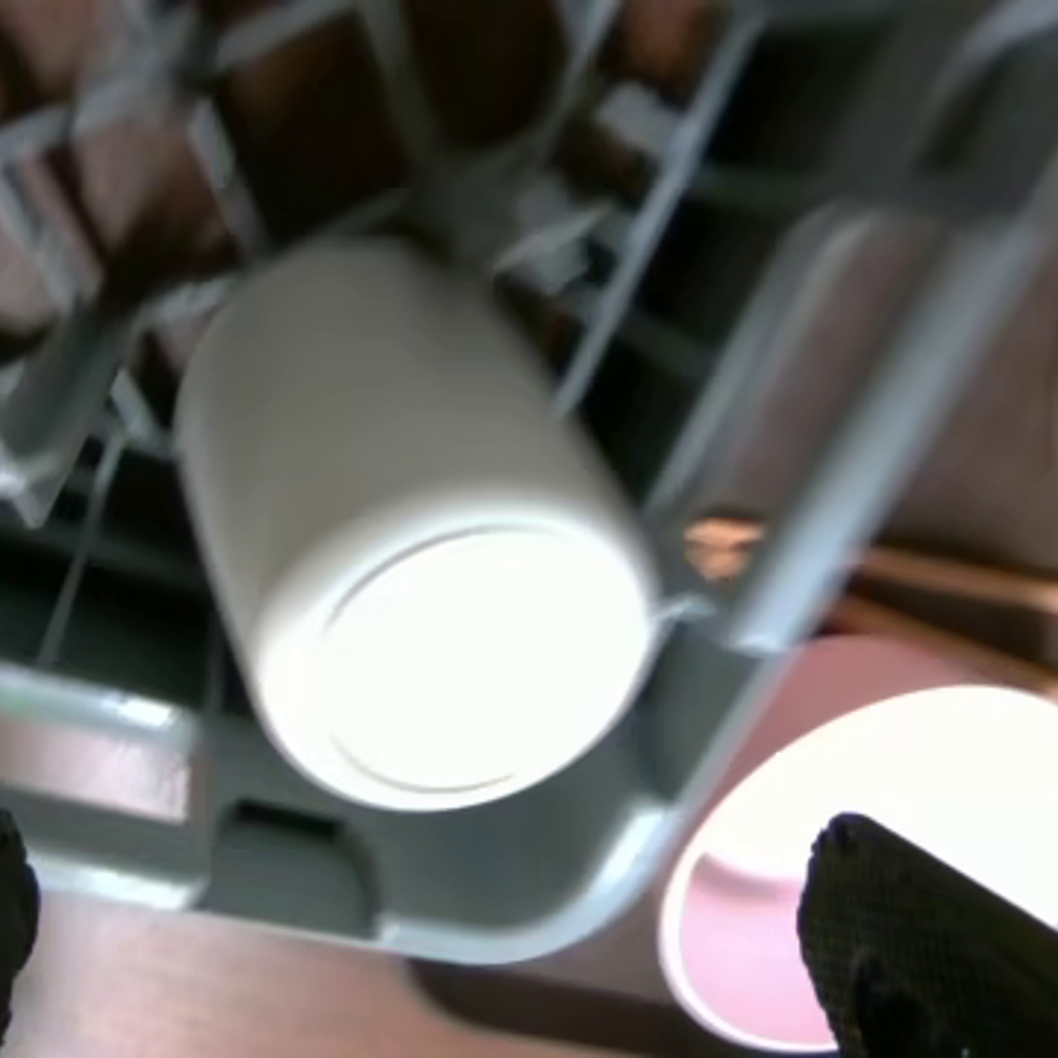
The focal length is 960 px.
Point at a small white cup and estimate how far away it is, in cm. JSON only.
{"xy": [421, 545], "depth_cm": 12.0}
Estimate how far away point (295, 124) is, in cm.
19.1
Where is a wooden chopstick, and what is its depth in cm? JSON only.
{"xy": [933, 574], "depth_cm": 26.1}
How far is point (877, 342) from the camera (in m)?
0.133
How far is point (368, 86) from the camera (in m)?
0.190
